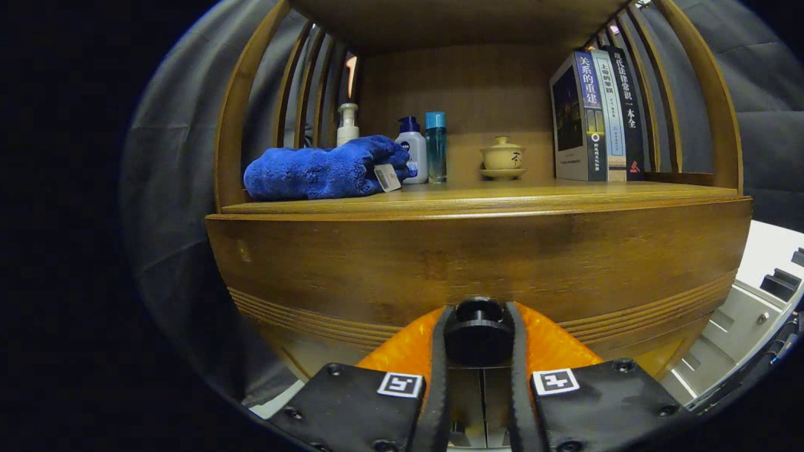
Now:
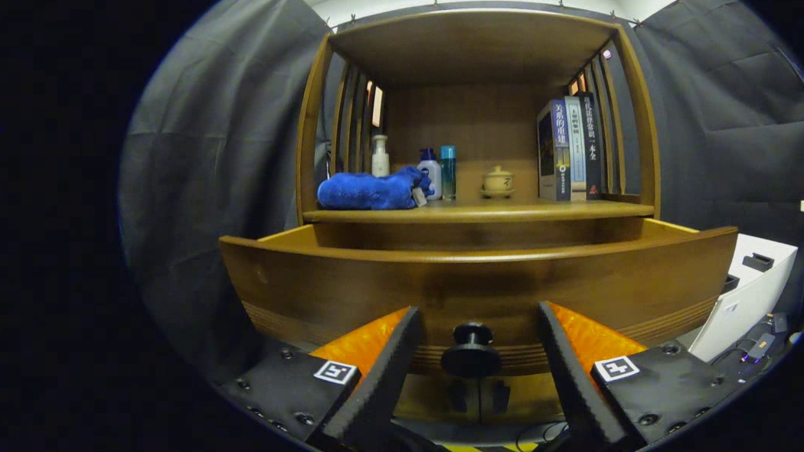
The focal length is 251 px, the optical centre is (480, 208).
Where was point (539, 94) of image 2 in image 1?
[550, 57]
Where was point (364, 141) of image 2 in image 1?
[329, 113]
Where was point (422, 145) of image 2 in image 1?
[402, 115]
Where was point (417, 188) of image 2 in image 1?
[384, 164]
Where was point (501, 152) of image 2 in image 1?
[505, 123]
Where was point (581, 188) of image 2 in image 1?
[620, 165]
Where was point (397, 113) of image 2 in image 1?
[373, 81]
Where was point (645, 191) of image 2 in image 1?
[720, 168]
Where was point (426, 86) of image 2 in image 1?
[410, 49]
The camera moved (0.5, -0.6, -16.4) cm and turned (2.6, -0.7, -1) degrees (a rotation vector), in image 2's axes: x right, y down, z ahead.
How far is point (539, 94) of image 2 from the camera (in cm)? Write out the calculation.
In image 1: (550, 57)
Lens distortion: too large to triangulate
Depth by eye ≈ 65.8 cm
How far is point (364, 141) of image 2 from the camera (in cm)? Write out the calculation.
In image 1: (329, 113)
Lens distortion: too large to triangulate
Depth by eye ≈ 55.2 cm
